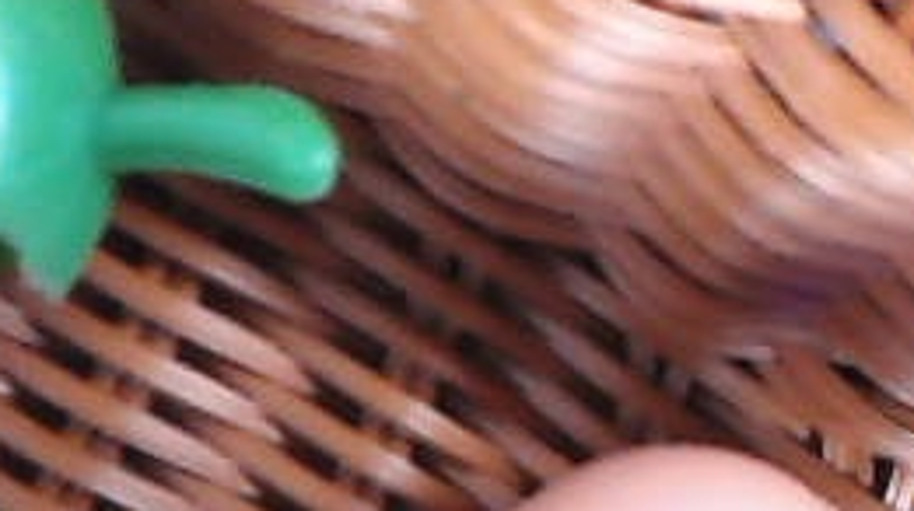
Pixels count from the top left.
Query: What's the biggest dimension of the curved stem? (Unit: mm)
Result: 16 mm.
